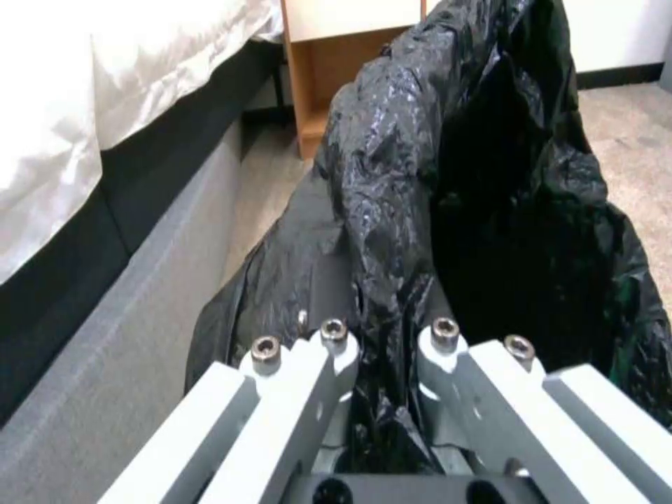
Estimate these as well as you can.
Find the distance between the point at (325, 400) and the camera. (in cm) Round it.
approx. 8 cm
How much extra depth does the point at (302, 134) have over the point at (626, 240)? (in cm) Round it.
approx. 87 cm
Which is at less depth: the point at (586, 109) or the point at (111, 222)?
the point at (111, 222)
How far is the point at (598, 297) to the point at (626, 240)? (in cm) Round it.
approx. 3 cm
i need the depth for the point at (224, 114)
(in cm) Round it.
approx. 77 cm
